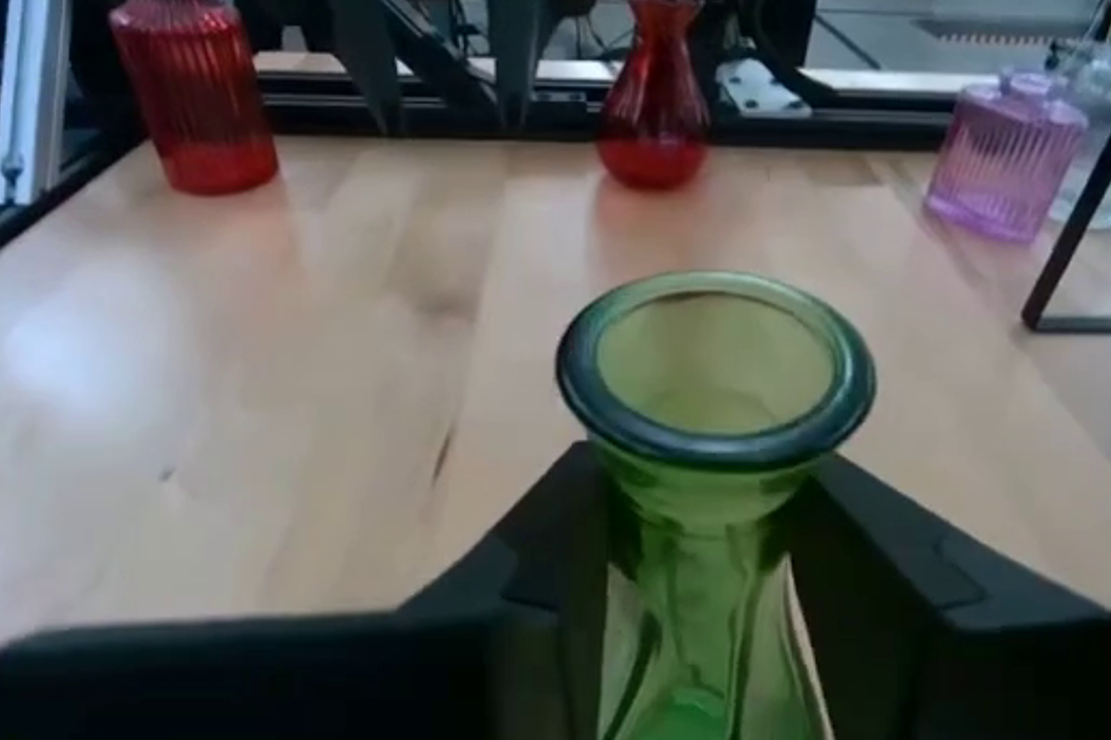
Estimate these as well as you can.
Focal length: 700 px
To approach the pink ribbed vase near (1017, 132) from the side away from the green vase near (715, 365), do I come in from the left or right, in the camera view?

right

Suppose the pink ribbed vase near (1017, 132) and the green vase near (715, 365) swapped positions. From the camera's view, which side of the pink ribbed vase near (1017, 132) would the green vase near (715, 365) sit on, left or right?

right

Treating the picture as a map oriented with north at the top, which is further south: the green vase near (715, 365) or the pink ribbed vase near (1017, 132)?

the green vase

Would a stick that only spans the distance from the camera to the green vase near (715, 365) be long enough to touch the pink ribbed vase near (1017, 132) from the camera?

no

